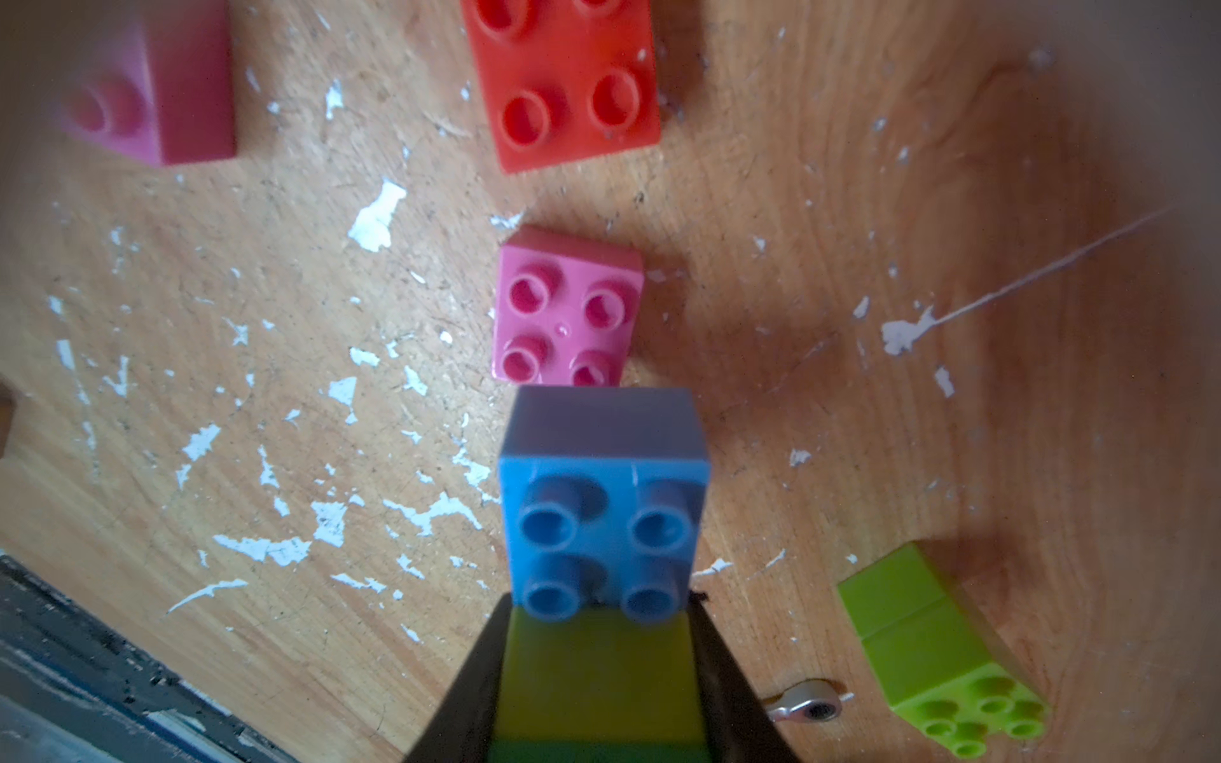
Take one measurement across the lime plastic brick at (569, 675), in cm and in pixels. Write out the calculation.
True span ≈ 3.2 cm
Edge pixels: (501, 673), (697, 680)
Span in the image = √((697 - 501)² + (680 - 673)²) = 196 px
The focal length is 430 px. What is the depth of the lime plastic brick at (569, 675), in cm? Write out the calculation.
Distance from the camera = focal length · true span / span in the image = 430 · 3.2 / 196 = 7.0 cm
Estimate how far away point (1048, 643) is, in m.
0.165
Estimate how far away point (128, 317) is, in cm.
12.6
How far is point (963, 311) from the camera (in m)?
0.110
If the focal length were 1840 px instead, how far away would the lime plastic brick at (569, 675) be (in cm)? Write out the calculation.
Distance from the camera = focal length · true span / span in the image = 1840 · 3.2 / 196 = 30.0 cm
